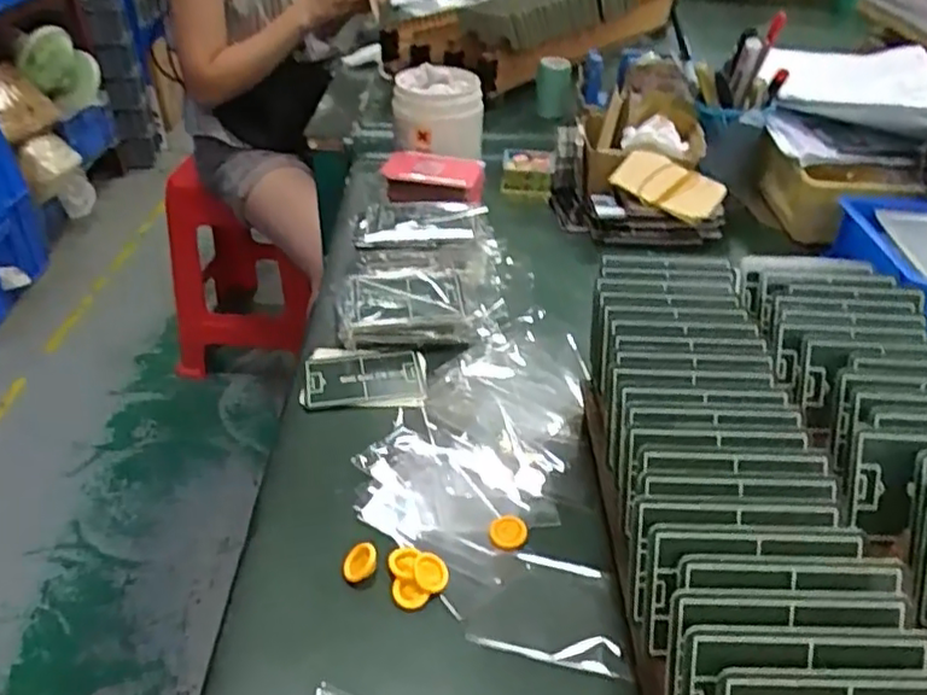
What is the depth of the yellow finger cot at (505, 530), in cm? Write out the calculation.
Edge pixels: (487, 532), (528, 532)
Physical span ~ 2.3 cm
Span in the image = 528 - 487 = 41 px
Focal length ~ 690 px
Depth = focal length * physical span / span in the image = 690 * 2.3 / 41 = 38.7 cm
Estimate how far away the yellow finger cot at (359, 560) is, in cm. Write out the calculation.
Edge pixels: (359, 542), (359, 583)
Physical span ~ 2.1 cm
Span in the image = 583 - 542 = 41 px
Depth = focal length * physical span / span in the image = 690 * 2.1 / 41 = 35.3 cm
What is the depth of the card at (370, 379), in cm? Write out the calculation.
Edge pixels: (304, 379), (426, 379)
Physical span ~ 8.8 cm
Span in the image = 426 - 304 = 122 px
Depth = focal length * physical span / span in the image = 690 * 8.8 / 122 = 49.8 cm
